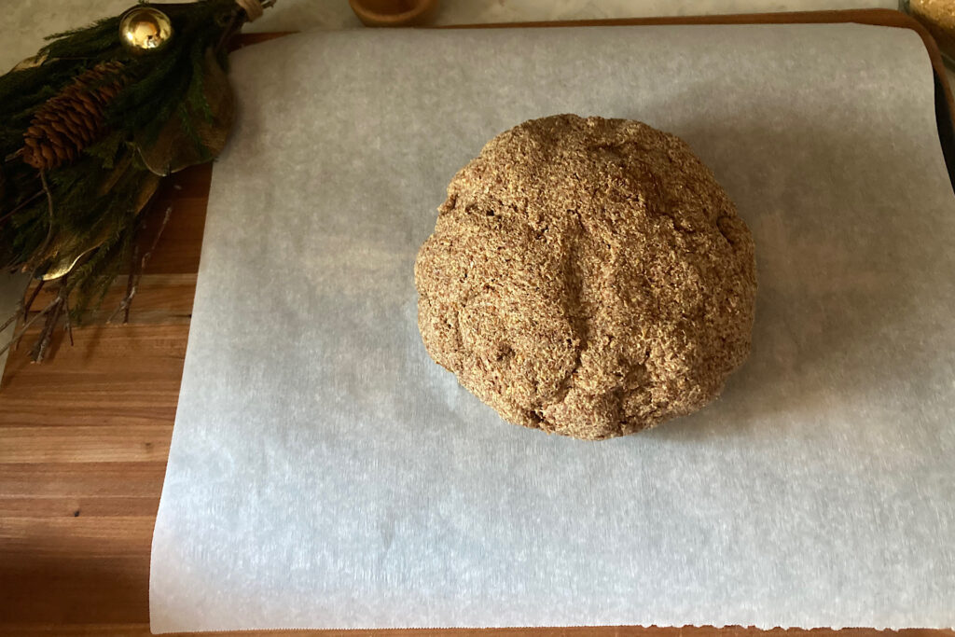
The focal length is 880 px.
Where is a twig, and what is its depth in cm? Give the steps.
Pixel: (140, 273)
Endpoints: (112, 322), (171, 206)
Size in the image = √((171 − 112)² + (322 − 206)²) = 130 px
Actual size ≈ 7.3 cm
Depth = focal length × actual size / size in the image = 880 × 7.3 / 130 = 49.4 cm
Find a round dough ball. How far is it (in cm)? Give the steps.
Pixel: (587, 278)
Endpoints: (426, 241), (753, 315)
Size in the image = √((753 − 426)² + (315 − 241)²) = 335 px
Actual size ≈ 15.0 cm
Depth = focal length × actual size / size in the image = 880 × 15.0 / 335 = 39.4 cm
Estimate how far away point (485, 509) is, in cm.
44.1
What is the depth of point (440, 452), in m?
0.450
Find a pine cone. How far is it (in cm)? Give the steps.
Pixel: (73, 117)
Endpoints: (30, 164), (121, 62)
Size in the image = √((121 − 30)² + (164 − 62)²) = 137 px
Actual size ≈ 7.3 cm
Depth = focal length × actual size / size in the image = 880 × 7.3 / 137 = 46.9 cm
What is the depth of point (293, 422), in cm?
46.0
